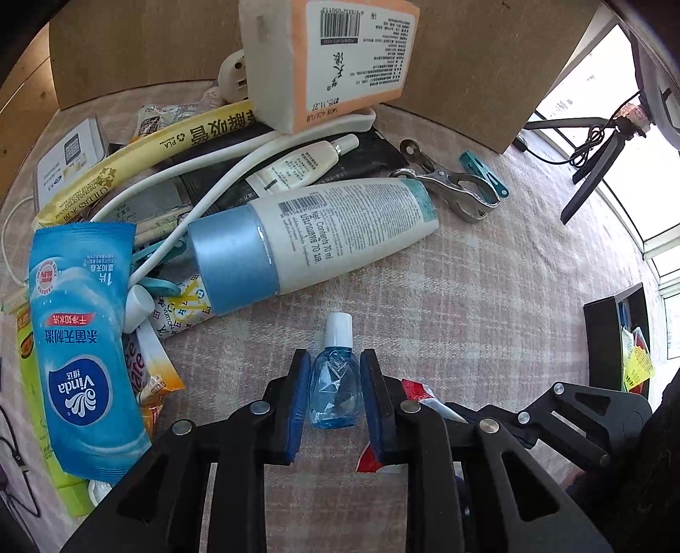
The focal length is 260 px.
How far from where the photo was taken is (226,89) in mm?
129

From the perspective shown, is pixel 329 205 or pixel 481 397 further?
pixel 481 397

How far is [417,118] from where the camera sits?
7.78 inches

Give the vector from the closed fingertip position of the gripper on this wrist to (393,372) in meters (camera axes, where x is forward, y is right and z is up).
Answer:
(0.006, 0.032, -0.011)

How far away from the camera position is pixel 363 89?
0.123 meters

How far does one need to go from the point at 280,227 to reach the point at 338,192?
37 millimetres

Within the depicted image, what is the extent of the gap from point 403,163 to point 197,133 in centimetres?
14.3

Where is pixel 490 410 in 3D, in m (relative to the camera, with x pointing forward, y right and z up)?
(0.114, 0.085, -0.067)

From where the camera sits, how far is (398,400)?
0.076 m

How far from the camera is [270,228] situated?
0.100 metres

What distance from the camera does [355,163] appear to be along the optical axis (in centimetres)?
14.9

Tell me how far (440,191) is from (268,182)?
0.383 feet

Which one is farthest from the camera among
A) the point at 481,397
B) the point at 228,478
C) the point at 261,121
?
the point at 481,397

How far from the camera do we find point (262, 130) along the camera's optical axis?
0.134 m

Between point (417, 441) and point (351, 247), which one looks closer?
point (417, 441)

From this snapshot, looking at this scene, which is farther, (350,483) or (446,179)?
(446,179)

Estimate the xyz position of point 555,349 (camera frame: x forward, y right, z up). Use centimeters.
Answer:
(17.2, 20.2, -5.6)

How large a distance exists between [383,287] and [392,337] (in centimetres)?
2.9

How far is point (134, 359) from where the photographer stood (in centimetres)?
9.3

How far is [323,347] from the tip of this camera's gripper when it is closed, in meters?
0.008

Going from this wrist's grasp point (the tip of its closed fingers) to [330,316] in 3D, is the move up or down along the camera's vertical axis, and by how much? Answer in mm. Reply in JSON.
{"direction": "up", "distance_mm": 21}

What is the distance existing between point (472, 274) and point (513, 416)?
0.099m

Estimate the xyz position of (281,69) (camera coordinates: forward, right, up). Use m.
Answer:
(0.085, -0.025, 0.099)

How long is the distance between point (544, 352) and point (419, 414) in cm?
18.6

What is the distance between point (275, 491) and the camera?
0.349 ft

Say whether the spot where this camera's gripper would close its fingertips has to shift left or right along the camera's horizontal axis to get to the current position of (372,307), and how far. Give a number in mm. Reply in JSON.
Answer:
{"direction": "right", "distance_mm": 20}

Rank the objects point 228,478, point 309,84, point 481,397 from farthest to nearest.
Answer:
point 481,397
point 309,84
point 228,478
